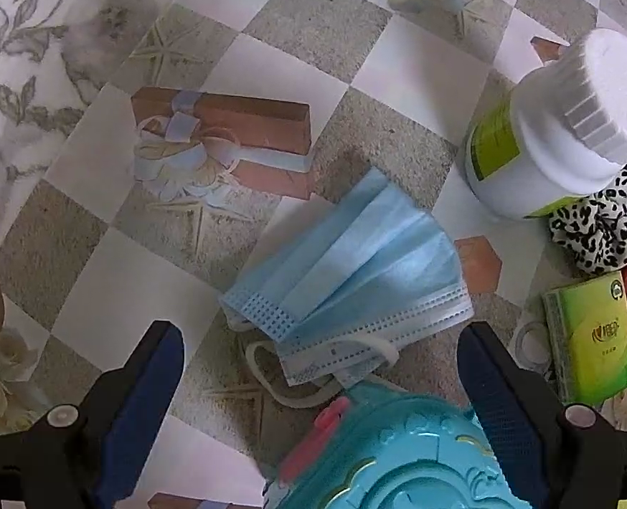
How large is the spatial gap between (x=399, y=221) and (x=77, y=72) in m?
0.189

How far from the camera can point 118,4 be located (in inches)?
8.35

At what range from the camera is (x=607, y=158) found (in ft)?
0.423

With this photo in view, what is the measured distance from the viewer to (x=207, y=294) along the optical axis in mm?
194

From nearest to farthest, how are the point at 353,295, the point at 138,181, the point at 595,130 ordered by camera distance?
the point at 595,130
the point at 353,295
the point at 138,181

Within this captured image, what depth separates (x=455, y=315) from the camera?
7.05 inches

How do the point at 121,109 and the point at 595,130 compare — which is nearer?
the point at 595,130

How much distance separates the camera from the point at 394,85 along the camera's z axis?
219mm

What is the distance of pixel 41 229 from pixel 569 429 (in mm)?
225

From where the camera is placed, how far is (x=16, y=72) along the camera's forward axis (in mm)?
200

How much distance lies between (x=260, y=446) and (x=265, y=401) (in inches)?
0.85

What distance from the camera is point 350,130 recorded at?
0.212 m

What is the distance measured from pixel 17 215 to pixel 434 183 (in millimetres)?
215

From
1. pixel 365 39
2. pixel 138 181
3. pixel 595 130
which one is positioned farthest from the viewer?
pixel 365 39

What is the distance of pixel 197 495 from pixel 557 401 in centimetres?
16.6

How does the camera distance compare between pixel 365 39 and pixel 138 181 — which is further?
pixel 365 39

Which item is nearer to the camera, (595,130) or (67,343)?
(595,130)

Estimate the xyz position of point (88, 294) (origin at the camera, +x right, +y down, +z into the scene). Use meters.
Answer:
(-0.106, 0.021, 0.188)

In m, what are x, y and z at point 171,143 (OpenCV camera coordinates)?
(-0.070, -0.053, 0.203)

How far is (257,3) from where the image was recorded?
219 millimetres

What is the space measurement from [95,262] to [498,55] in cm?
25.1

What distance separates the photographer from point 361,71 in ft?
0.715

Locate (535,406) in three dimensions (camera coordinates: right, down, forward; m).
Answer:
(0.046, 0.033, 0.080)
